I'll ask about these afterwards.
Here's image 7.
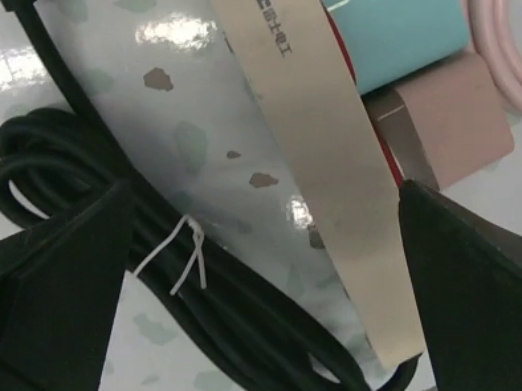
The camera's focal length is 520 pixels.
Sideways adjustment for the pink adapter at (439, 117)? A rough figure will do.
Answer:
Right 6 centimetres.
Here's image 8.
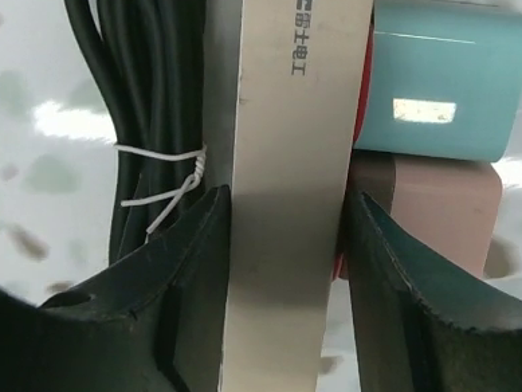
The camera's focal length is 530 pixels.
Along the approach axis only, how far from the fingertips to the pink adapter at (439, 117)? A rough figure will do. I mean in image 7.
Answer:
4 centimetres.
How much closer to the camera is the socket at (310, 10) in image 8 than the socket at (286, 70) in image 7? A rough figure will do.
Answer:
3 centimetres.
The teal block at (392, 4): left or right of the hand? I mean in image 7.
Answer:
Right.
